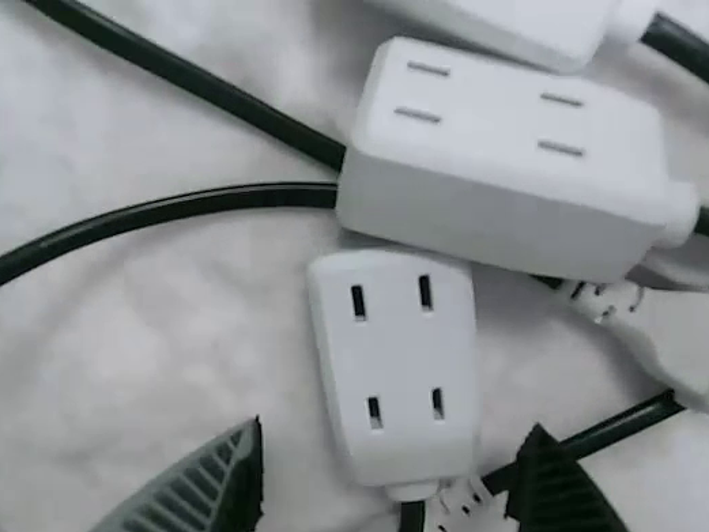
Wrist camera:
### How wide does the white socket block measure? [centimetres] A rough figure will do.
3 cm

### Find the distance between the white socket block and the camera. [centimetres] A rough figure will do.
11 cm

